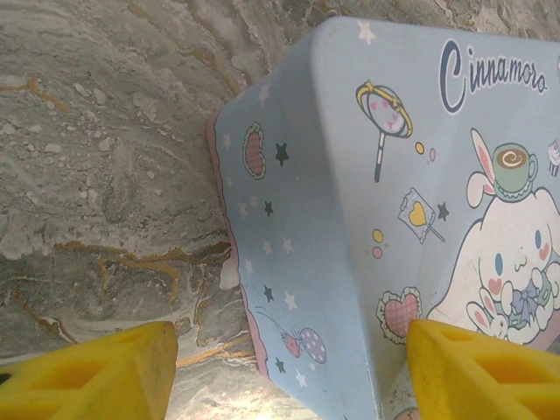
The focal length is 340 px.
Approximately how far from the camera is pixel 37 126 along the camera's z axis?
0.110 metres

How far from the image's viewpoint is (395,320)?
0.090 m

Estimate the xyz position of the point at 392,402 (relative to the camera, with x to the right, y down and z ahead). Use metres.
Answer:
(0.028, 0.050, 0.089)

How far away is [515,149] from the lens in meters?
0.128

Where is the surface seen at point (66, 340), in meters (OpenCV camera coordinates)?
(-0.072, 0.043, 0.112)

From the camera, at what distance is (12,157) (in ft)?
0.349

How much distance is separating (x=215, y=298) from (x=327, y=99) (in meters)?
0.096

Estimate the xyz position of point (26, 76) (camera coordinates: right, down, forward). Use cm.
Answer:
(-8.3, -4.3, 10.9)

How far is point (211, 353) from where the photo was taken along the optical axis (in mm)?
139

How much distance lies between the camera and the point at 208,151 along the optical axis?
14.2 cm

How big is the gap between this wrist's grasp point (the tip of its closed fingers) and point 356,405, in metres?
0.026

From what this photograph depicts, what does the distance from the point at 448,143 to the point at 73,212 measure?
123 mm

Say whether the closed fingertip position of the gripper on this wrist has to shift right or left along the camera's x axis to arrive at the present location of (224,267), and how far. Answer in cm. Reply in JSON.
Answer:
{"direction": "left", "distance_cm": 2.6}

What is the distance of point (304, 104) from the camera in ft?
0.274

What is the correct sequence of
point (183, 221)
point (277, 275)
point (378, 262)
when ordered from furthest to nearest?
point (183, 221) > point (277, 275) > point (378, 262)

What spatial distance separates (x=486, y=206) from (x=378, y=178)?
5.4cm

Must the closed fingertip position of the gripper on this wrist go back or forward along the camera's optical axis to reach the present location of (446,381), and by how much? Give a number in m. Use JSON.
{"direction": "back", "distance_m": 0.023}

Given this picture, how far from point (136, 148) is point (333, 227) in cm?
8.4

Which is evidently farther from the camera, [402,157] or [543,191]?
[543,191]

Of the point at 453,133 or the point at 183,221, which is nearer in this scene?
the point at 453,133

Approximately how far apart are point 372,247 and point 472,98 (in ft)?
0.212

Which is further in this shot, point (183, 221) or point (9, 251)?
point (183, 221)

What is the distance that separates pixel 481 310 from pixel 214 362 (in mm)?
103

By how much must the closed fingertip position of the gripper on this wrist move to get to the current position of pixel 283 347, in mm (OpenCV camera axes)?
(-2, 15, 32)

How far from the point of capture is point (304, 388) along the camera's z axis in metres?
0.117

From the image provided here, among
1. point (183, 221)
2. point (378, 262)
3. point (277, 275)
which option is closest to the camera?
point (378, 262)

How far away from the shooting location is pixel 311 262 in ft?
0.315
